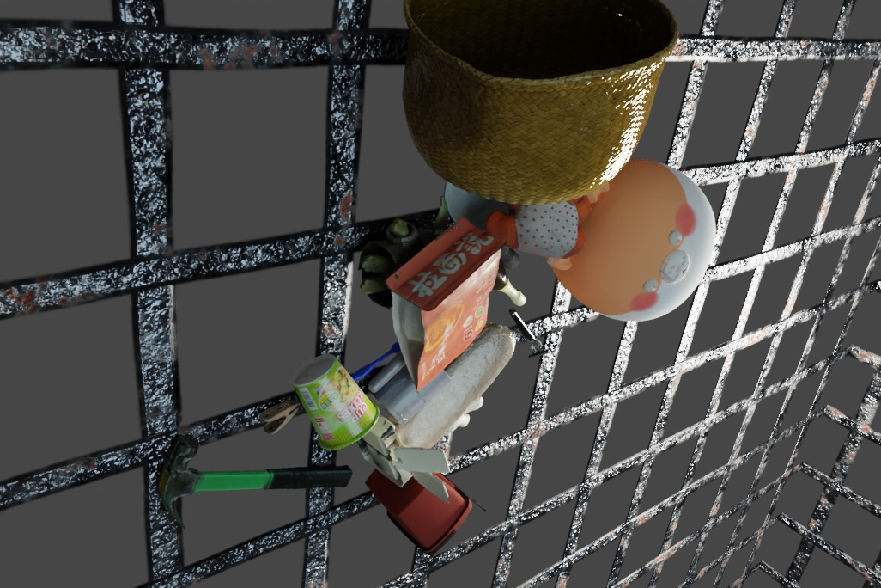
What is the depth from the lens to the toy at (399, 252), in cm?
111.0
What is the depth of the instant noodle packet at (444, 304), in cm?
111.6
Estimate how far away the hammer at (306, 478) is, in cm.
114.8
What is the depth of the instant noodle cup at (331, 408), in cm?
111.3
